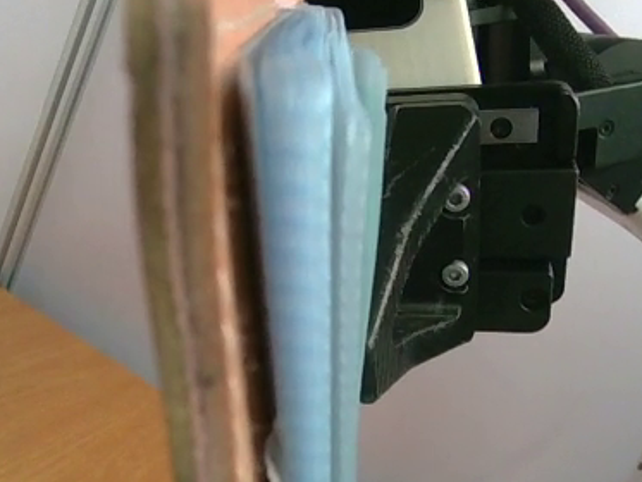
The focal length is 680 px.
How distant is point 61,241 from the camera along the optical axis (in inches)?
36.05

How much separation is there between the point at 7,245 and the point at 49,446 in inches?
14.84

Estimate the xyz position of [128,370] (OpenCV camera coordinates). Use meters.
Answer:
(-0.248, 0.167, 0.850)

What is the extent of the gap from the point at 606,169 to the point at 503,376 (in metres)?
0.54

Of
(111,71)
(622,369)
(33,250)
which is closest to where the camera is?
(622,369)

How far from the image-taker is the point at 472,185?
0.17 metres

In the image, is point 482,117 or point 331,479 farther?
point 482,117

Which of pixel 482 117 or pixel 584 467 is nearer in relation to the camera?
pixel 482 117

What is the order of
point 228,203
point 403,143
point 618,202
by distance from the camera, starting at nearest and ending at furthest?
point 228,203, point 403,143, point 618,202

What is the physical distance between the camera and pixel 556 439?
2.534 ft

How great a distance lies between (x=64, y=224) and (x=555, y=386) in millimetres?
662

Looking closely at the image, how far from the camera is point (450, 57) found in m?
0.18

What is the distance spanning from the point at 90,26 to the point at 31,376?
0.44 meters

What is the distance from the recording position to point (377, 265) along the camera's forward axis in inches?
5.36

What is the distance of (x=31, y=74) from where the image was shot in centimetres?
83.2

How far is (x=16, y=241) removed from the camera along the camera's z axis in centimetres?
92.0

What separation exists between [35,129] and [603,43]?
2.560ft

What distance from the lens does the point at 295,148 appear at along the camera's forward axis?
5.4 cm

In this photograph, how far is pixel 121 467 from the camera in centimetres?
66.4

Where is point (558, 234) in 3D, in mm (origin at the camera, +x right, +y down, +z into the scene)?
(67, -1, 192)

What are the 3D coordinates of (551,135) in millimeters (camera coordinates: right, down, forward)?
(62, -28, 186)

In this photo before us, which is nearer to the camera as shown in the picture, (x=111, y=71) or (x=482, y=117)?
(x=482, y=117)

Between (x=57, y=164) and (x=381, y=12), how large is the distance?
0.82 m
